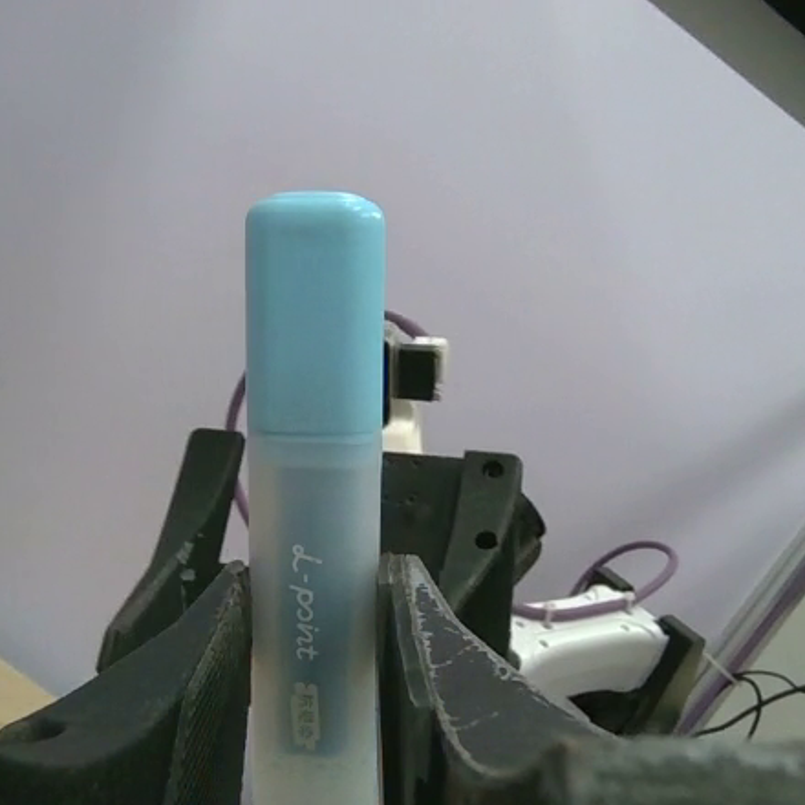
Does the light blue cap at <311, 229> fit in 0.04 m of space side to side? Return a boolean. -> true
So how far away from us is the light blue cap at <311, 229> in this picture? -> 13 cm
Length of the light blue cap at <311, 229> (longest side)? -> 4 cm
